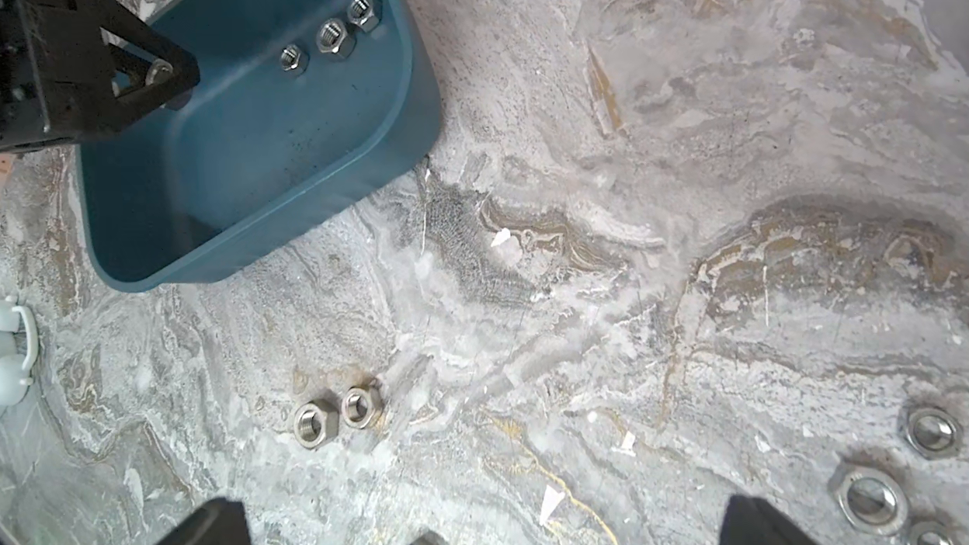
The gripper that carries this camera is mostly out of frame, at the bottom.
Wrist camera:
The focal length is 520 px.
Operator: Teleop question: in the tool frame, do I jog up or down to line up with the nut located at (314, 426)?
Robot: Go down.
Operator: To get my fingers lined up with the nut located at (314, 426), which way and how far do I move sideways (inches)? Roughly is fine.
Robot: Estimate: 4 inches left.
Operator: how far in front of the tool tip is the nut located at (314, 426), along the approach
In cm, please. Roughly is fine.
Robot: 17 centimeters ahead.
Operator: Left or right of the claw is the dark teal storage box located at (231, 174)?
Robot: Pretty sure it's left.
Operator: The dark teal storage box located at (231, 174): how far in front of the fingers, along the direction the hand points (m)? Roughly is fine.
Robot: 0.29 meters more.
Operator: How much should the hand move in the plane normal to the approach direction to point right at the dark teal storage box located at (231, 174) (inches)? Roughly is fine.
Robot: It's 8 inches left and 2 inches down.
